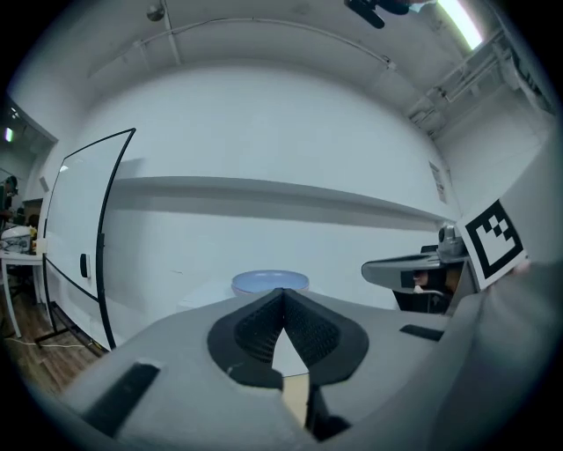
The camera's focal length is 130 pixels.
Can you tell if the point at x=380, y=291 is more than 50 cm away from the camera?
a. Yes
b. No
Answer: a.
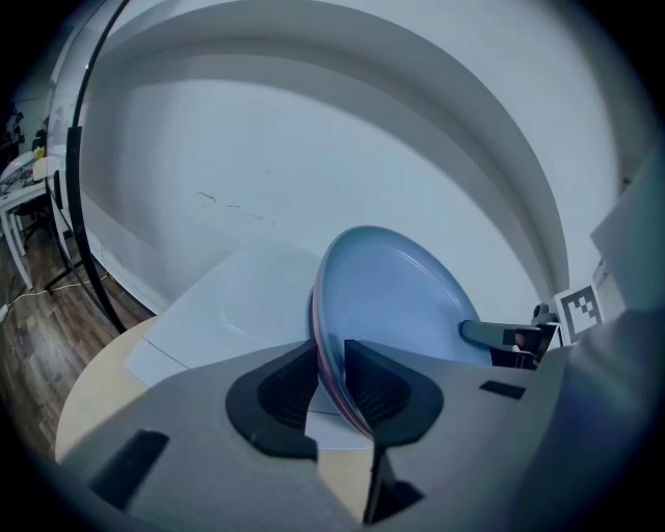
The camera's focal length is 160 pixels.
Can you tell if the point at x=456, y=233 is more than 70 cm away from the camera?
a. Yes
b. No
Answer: b.
